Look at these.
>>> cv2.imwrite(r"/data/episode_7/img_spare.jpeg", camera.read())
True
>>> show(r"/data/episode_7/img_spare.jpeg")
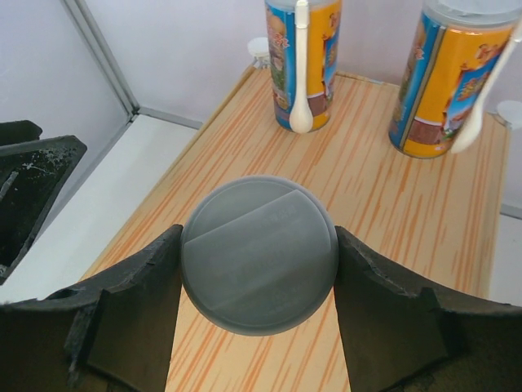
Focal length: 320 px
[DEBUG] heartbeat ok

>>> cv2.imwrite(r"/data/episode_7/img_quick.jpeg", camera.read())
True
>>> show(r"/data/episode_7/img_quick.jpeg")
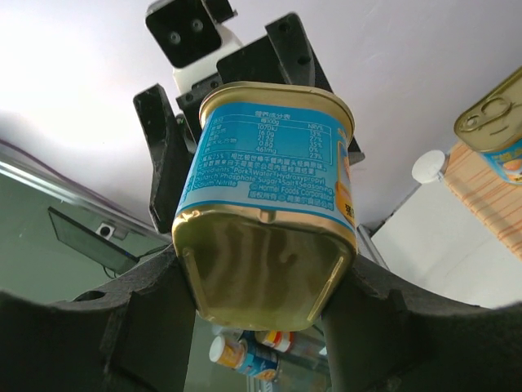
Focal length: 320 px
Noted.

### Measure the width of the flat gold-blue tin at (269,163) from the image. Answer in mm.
48

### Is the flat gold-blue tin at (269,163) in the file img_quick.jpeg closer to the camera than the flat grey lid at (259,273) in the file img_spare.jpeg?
Yes.

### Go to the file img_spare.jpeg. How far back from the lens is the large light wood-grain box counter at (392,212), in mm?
290

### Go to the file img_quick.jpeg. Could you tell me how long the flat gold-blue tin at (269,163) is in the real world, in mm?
88

